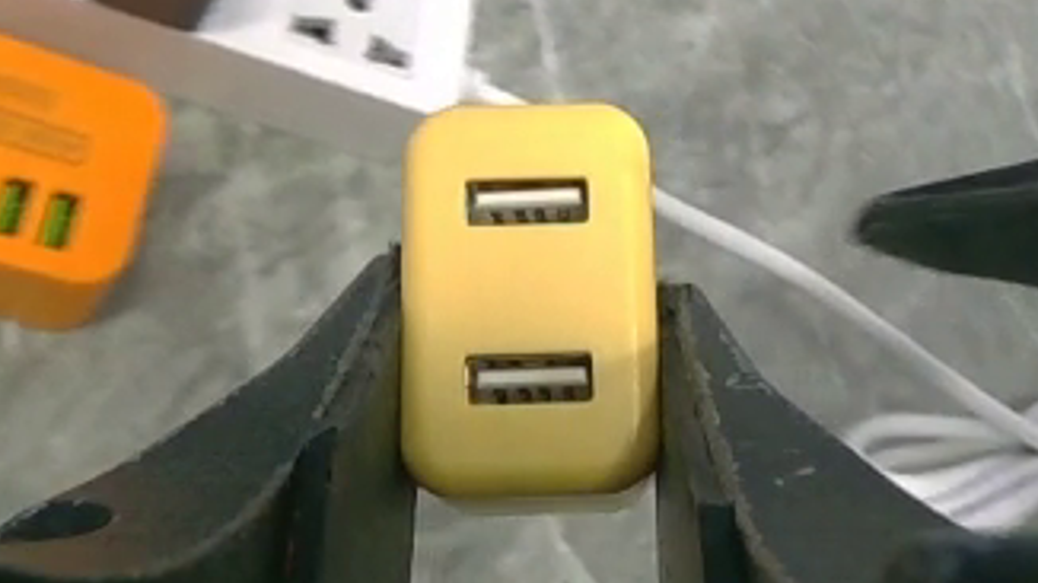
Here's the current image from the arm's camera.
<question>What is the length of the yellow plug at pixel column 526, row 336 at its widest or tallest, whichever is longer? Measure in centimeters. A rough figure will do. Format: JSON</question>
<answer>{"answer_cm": 4}</answer>
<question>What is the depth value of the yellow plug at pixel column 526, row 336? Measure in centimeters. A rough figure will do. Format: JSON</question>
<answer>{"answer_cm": 12}</answer>
